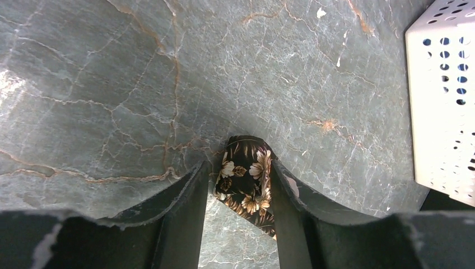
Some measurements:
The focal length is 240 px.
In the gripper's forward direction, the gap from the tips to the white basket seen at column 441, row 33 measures one hundred fifty-four millimetres.
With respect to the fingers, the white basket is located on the right.
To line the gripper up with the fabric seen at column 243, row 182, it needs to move three millimetres to the right.
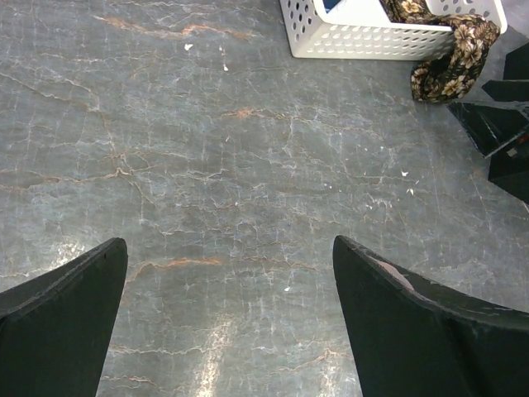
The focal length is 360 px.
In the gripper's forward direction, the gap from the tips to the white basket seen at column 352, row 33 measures three hundred nineteen millimetres.
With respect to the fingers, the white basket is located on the right.
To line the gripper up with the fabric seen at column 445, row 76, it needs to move two hundred seventy-three millimetres to the right.
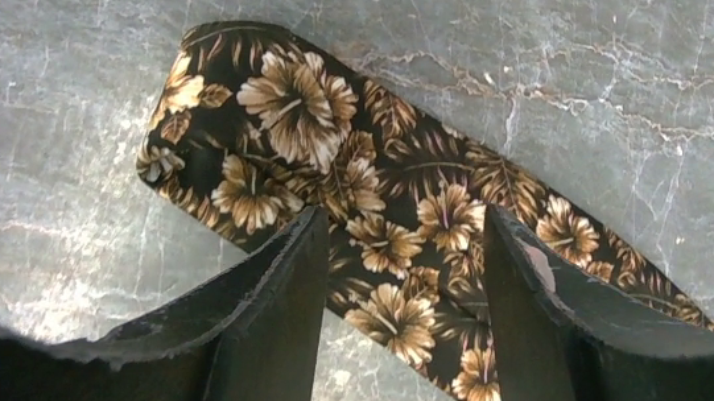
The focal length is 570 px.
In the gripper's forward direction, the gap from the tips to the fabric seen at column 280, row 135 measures eighteen millimetres.
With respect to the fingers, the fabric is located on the left.
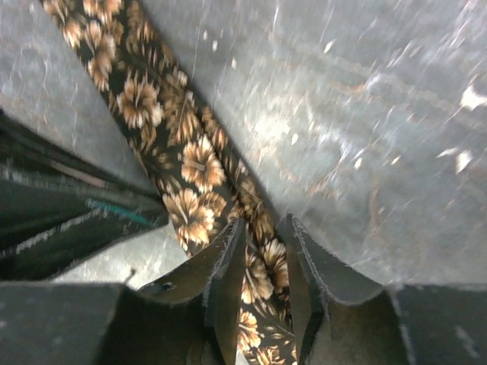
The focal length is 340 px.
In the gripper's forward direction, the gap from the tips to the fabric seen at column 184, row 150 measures thirty-six millimetres.
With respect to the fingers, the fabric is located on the left.
